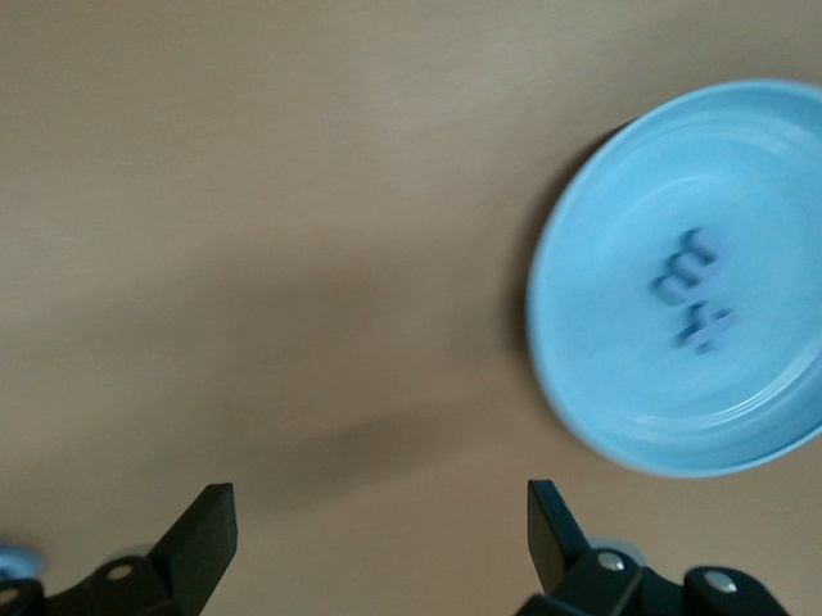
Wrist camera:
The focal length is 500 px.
### How far left or right of the fingertips is the blue plate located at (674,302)?
Right by 5.9 inches.

### How far is the blue plate displaced vertically from the end effector's aim, in the end effector frame?
Up by 2.1 inches.

